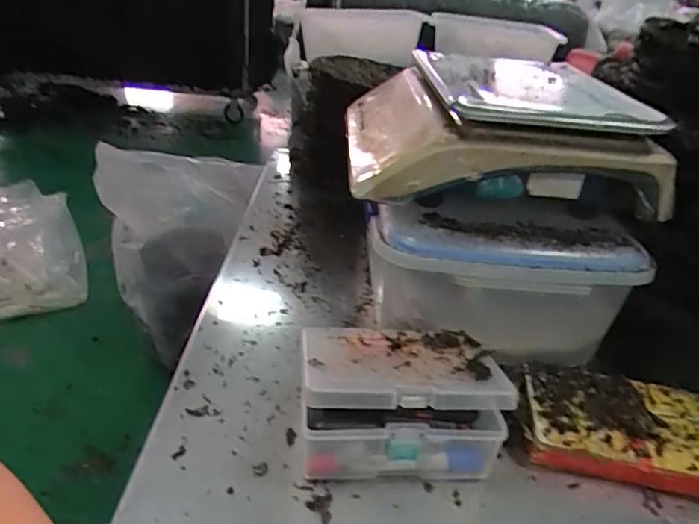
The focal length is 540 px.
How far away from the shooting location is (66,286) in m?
1.77

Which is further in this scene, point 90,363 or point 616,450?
point 90,363

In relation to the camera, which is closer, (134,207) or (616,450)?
(616,450)

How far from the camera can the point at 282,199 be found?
3.414ft

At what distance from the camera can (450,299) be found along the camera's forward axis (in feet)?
1.90

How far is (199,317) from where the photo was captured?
694 mm

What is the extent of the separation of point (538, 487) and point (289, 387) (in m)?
0.26

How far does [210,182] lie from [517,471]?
109.4 centimetres

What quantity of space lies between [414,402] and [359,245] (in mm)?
429

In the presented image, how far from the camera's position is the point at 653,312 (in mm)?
713

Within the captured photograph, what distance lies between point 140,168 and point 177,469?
105.5cm

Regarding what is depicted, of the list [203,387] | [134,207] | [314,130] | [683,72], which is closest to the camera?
[203,387]

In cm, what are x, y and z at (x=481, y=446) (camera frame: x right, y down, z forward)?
(11.9, 16.7, 49.1)

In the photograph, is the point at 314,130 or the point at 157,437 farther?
the point at 314,130

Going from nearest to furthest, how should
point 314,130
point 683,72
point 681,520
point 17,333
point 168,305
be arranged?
point 681,520 → point 683,72 → point 314,130 → point 168,305 → point 17,333

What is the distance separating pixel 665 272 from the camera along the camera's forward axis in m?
0.73

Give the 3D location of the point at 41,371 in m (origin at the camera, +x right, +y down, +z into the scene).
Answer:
(-0.874, 0.311, 1.538)

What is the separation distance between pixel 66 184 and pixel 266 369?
2267mm

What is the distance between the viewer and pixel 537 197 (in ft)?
1.94

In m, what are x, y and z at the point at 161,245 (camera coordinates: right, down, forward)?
(-0.485, -0.041, 1.399)

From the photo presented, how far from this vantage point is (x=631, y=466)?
1.604 feet

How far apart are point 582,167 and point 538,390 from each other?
22.8 cm

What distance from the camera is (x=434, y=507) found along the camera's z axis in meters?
0.47
